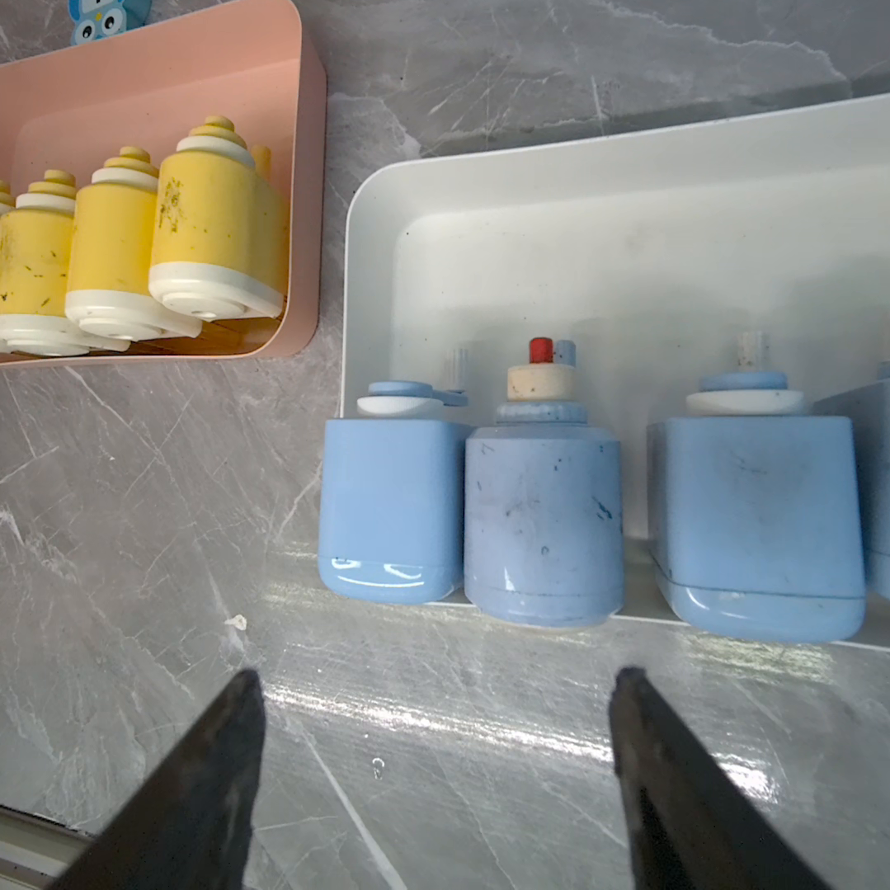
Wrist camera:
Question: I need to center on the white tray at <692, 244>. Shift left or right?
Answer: right

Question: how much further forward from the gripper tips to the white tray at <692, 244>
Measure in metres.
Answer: 0.194

